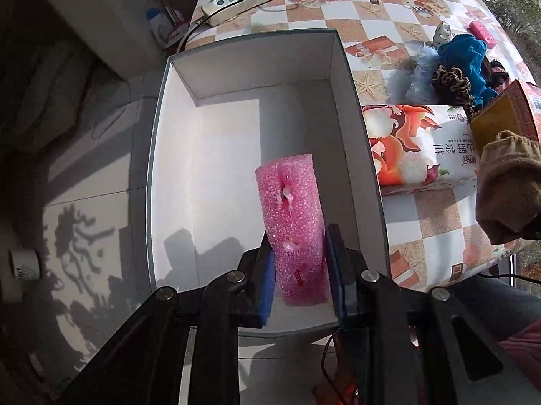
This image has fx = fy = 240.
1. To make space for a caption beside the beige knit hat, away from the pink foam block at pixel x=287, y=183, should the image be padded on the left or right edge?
Right.
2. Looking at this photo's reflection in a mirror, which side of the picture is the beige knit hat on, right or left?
Left.
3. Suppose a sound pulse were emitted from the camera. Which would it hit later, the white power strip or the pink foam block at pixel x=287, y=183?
The white power strip.
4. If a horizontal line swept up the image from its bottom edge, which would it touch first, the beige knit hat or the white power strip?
The beige knit hat.
